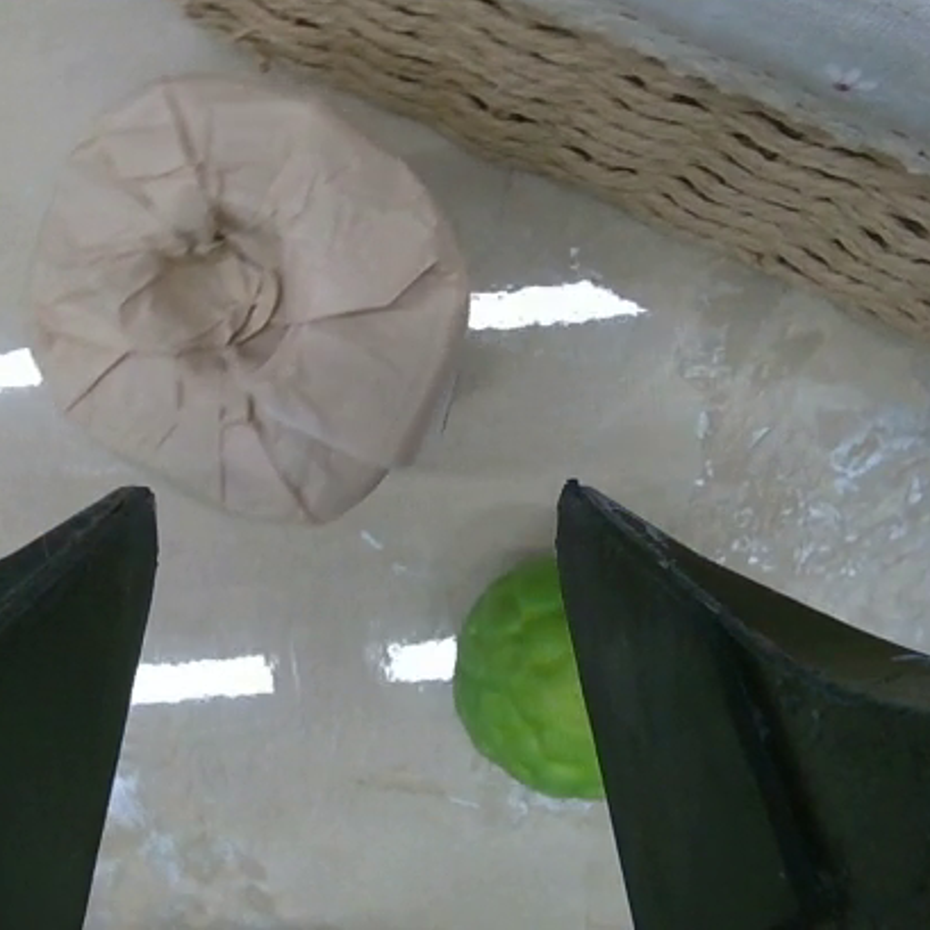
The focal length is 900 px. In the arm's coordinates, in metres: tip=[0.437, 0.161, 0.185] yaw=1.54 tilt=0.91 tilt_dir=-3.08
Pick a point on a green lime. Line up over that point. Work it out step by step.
Green lime: at (517, 685)
Where the gripper would land: (389, 482)
Offset right in the image ≈ 0.031 m
Offset up in the image ≈ -0.061 m
Image right, in the arm's axes = (cos(yaw), sin(yaw)) = (cos(1.54), sin(1.54)) = (0.031, 1.000)
Image up, in the arm's axes = (-sin(yaw), cos(yaw)) = (-1.000, 0.031)
Move = offset right · image right + offset up · image up = 0.031 · (0.031, 1.000) + (-0.061) · (-1.000, 0.031) = (0.062, 0.029) m
Target = tip + move = (0.437, 0.161) + (0.062, 0.029) = (0.499, 0.190) m
Length of the move = √(0.062² + 0.029²) = 0.068 m
Lined up to begin with (within 0.02 m)? 0.068 ≥ 0.02, so no
